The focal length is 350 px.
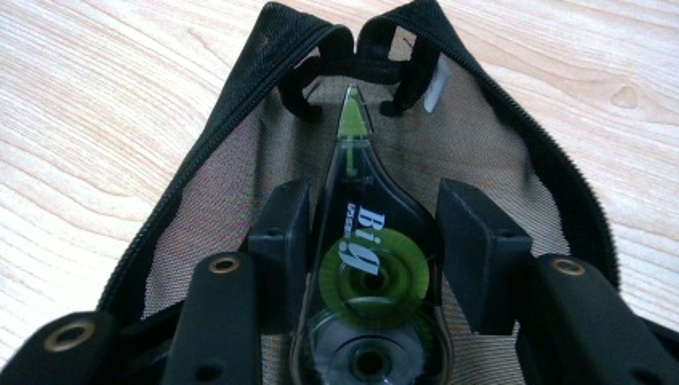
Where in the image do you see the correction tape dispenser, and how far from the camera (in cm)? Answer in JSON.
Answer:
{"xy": [364, 265], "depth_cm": 7.6}

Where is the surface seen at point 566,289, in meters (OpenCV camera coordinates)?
(0.040, 0.017, 0.060)

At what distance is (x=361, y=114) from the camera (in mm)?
107

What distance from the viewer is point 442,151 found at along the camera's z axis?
6.51 inches

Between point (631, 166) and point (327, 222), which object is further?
point (631, 166)

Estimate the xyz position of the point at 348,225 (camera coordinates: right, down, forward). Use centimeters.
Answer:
(0.2, 0.8, 8.1)

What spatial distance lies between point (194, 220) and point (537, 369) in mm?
138

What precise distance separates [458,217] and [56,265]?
166mm

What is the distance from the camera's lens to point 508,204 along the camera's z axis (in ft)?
0.510

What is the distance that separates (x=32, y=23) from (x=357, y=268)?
24.6 centimetres

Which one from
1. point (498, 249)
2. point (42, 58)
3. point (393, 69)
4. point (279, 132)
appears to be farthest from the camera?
point (42, 58)

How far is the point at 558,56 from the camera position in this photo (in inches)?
7.27

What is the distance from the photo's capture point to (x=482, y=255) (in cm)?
7.3

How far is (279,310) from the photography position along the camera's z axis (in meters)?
0.072

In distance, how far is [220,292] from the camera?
6.0 cm

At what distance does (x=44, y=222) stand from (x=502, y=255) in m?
0.187

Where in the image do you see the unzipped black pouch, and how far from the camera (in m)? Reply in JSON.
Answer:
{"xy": [199, 193], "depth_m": 0.160}

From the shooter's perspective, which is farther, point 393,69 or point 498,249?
point 393,69

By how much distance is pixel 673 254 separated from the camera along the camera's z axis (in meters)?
0.147
